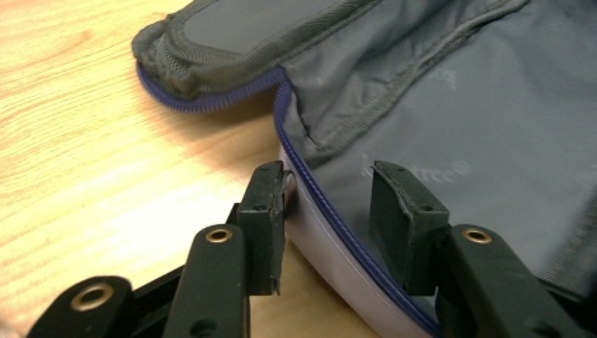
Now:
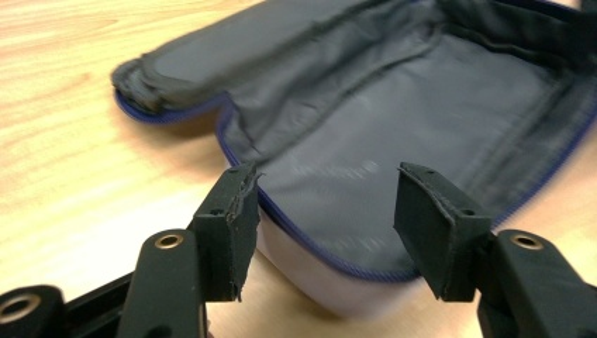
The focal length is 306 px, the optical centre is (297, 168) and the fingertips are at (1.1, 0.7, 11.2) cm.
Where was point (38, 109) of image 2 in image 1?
[34, 76]
